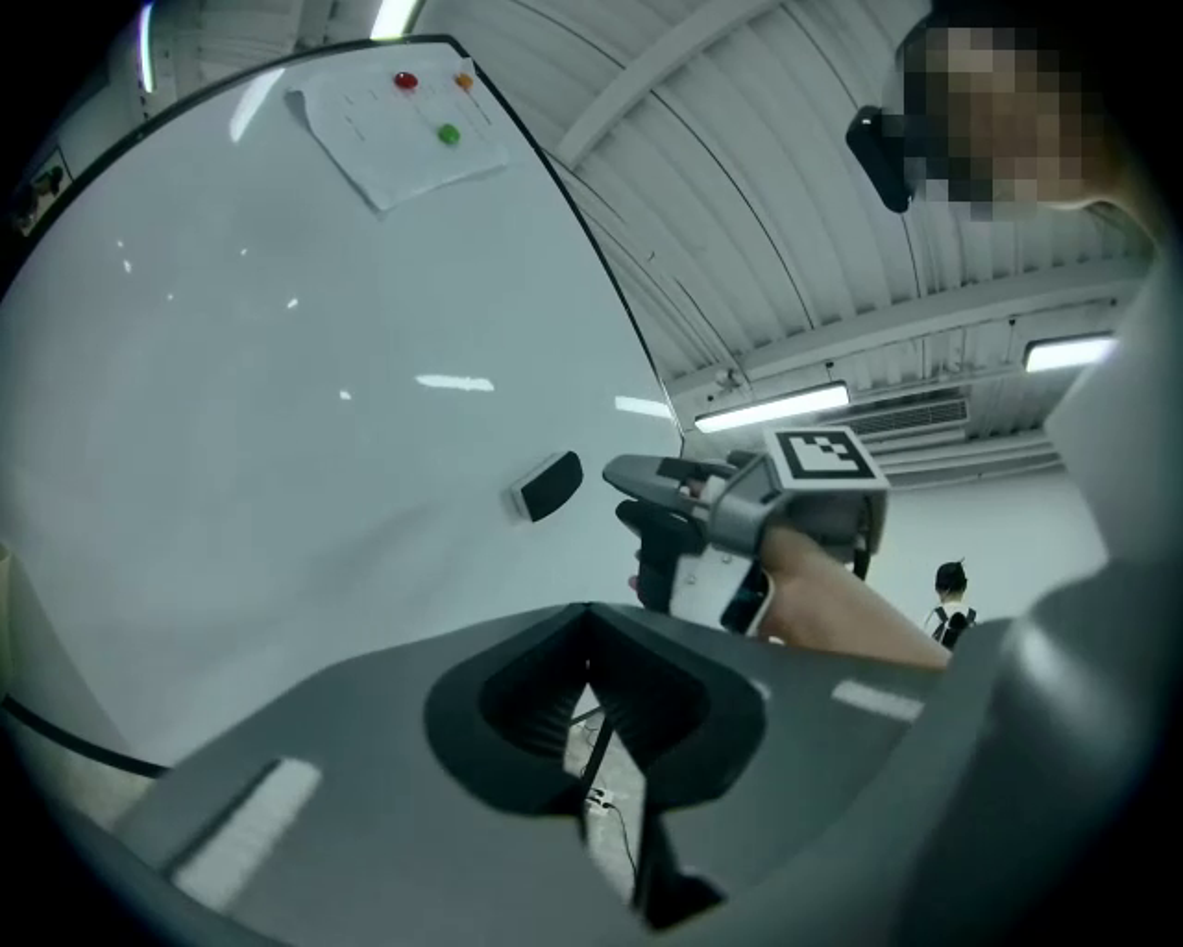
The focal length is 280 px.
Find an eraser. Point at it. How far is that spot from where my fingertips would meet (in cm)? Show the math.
Where the fingertips would meet: at (611, 598), depth: about 11.0 cm
Eraser: at (549, 489), depth: about 34.6 cm
Forward = object depth - fingertip depth = 34.6 - 11.0 = 23.6 cm
Right of the fingertips: about -6.1 cm
Down from the fingertips: about -2.9 cm
Straight-line distance = sqrt(forward^2 + right^2 + down^2) = sqrt(23.6^2 + (-6.1)^2 + (-2.9)^2) = 24.5 cm
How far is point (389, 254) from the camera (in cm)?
18.0
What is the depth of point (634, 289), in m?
1.569
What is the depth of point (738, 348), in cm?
163.3
